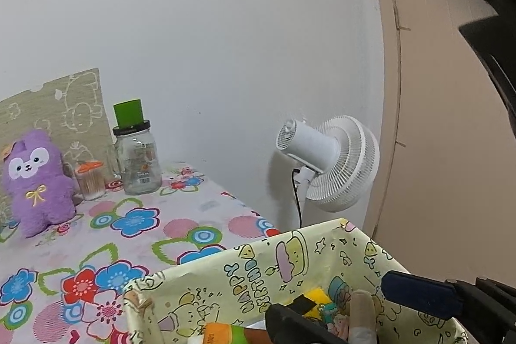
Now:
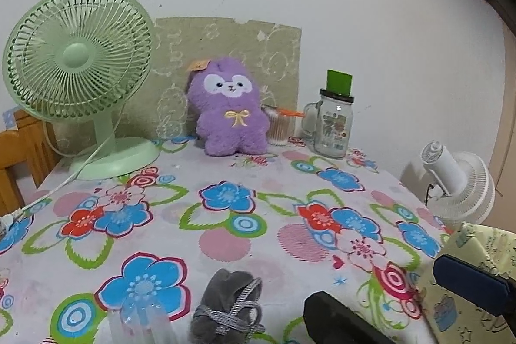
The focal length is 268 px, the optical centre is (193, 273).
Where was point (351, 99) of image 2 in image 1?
[146, 124]
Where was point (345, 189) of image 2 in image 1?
[132, 235]
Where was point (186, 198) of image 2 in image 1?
out of view
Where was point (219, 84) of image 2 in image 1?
[19, 167]
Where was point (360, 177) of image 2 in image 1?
[164, 208]
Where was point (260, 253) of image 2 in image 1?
[17, 342]
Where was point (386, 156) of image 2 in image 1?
[239, 156]
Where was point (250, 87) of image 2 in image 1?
[46, 158]
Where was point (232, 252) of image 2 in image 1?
out of view
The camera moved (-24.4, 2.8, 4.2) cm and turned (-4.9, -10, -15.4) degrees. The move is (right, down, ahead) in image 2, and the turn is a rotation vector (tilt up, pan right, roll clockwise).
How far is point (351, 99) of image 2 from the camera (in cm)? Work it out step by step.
Match in image 1: (146, 124)
Lens distortion: too large to triangulate
Depth by eye ~ 37.1 cm
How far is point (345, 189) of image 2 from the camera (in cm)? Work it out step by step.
Match in image 1: (132, 235)
Lens distortion: too large to triangulate
Depth by eye ~ 36.3 cm
